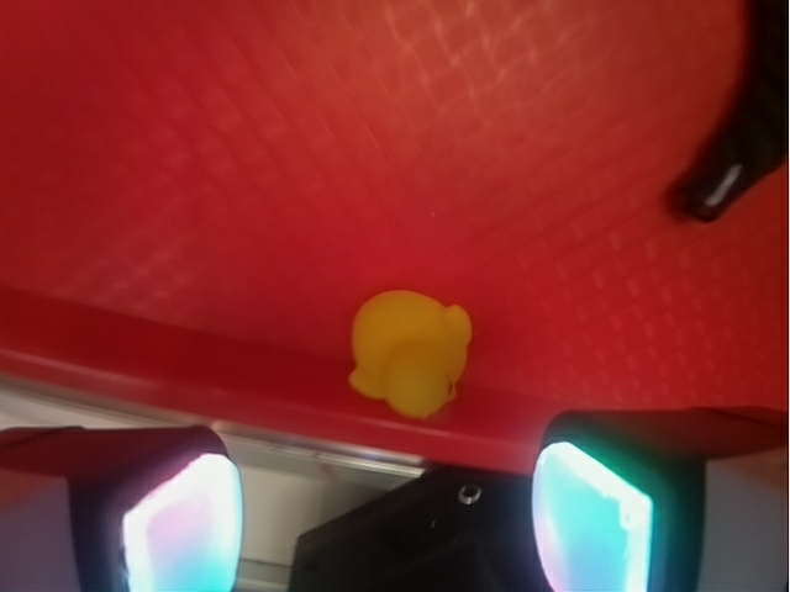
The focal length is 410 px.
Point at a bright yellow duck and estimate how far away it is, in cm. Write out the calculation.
Pixel: (410, 339)
Opposite edges: (352, 336), (463, 370)
Span in the image = √((463 - 352)² + (370 - 336)²) = 116 px
Real span ≈ 3.0 cm
Depth = focal length × real span / span in the image = 410 × 3.0 / 116 = 10.6 cm
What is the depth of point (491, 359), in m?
0.120
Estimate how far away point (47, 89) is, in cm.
9.3
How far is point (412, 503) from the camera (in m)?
0.121
